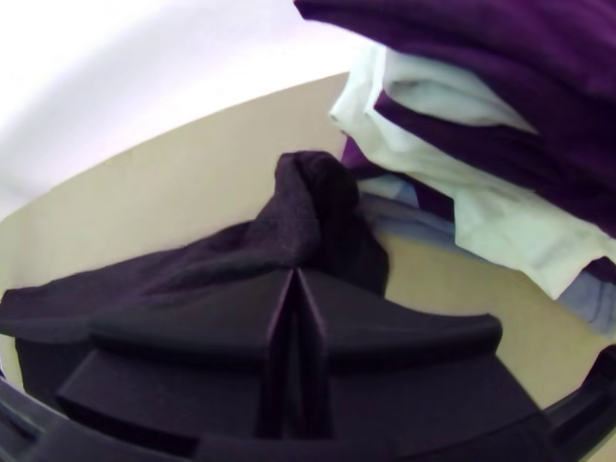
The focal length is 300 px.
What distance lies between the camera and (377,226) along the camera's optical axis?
0.235 m

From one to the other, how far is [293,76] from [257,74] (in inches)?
1.81

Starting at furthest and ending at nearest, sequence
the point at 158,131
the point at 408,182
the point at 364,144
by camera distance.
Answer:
the point at 158,131 → the point at 408,182 → the point at 364,144

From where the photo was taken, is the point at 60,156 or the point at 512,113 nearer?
the point at 512,113

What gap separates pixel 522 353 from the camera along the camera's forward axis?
18.5 cm

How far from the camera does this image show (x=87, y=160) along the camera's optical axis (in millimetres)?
353

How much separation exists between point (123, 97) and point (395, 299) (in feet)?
1.269

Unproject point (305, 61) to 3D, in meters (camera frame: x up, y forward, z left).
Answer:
(0.189, 0.290, 0.002)

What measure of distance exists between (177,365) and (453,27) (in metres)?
0.102

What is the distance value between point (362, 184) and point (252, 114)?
15.0cm

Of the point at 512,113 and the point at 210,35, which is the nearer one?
the point at 512,113

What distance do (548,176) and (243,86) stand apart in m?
0.312

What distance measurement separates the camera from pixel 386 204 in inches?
8.79

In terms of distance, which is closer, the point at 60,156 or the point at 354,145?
the point at 354,145

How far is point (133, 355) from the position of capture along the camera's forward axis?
38 mm

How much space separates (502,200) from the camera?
155 millimetres

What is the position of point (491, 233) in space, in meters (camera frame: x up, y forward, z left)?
(-0.005, 0.176, -0.127)

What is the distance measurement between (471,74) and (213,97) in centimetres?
31.2

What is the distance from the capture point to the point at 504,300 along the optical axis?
20.0cm

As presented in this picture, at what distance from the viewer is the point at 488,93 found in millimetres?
78

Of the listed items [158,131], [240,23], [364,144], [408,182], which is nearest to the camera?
[364,144]

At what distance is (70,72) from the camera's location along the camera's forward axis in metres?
0.227

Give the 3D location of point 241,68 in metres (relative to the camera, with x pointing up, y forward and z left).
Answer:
(0.187, 0.298, 0.077)
